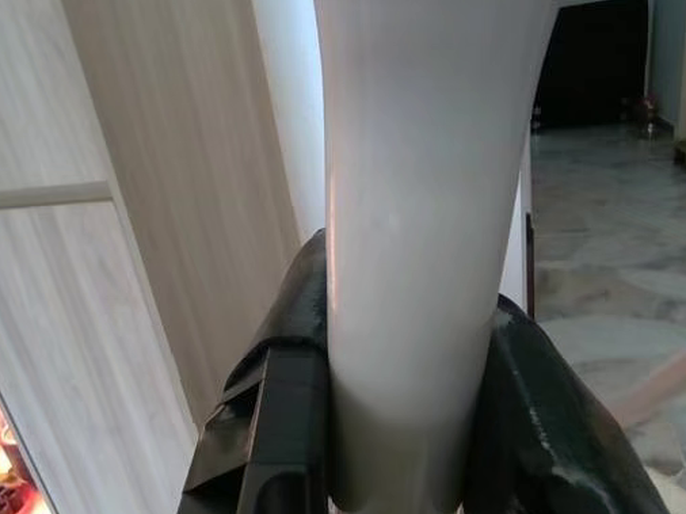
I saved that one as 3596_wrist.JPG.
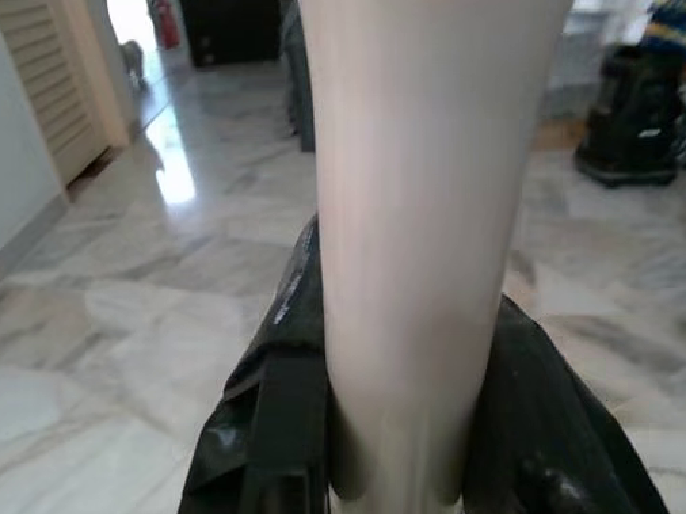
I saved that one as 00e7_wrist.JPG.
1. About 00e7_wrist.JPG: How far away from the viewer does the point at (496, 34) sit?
around 6.3 cm
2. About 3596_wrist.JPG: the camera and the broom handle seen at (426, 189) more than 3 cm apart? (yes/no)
yes
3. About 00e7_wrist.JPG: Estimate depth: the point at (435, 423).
around 6.7 cm
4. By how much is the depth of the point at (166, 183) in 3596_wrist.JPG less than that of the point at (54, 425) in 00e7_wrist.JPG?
38.9 cm
